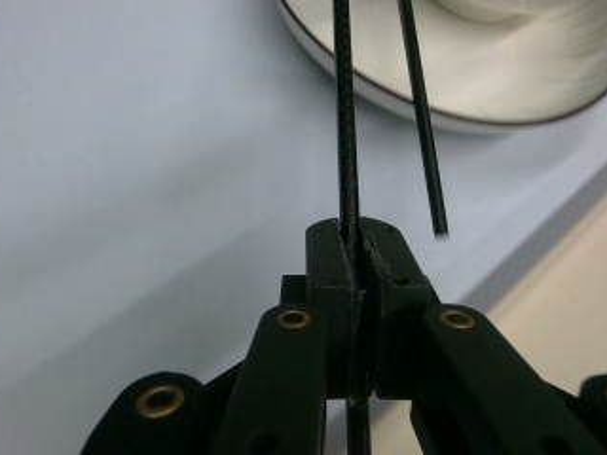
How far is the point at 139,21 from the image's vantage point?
0.639 ft

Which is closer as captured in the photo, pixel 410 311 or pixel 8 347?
pixel 410 311

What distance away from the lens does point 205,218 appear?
16.2 cm

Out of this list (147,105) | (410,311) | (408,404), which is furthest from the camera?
(147,105)

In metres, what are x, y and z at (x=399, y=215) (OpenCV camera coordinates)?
(0.041, -0.005, 0.173)

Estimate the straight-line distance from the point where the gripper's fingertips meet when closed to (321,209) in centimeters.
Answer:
5.9

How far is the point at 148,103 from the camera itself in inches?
7.04

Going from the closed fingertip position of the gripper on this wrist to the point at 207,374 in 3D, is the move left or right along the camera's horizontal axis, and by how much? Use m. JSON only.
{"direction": "left", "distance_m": 0.045}

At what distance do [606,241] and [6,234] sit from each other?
0.24 m

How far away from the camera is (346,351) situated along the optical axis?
7.5cm

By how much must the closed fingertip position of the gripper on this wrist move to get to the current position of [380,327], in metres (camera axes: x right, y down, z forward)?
(0.002, 0.011, -0.038)

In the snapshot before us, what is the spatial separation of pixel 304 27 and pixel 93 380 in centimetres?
15.2

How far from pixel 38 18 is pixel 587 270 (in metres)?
0.27

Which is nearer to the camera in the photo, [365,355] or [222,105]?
[365,355]

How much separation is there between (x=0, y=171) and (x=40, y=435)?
0.319 feet

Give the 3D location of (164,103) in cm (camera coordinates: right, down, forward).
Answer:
(-6.0, -5.4, 18.0)

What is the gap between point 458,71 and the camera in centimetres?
20.3

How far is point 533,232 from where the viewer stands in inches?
7.03

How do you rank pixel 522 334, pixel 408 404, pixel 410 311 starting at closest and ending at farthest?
pixel 410 311 → pixel 408 404 → pixel 522 334

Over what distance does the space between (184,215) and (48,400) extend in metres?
0.07

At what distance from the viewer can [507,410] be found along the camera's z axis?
0.05m

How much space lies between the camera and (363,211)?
17.2 centimetres

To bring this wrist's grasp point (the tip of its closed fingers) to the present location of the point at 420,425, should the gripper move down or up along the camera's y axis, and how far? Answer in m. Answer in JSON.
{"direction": "down", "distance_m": 0.028}

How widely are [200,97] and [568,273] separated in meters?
0.17

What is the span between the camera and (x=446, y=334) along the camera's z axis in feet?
0.21

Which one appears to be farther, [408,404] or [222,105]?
[222,105]

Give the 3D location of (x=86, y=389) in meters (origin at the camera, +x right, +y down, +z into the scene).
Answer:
(-0.070, 0.052, 0.133)
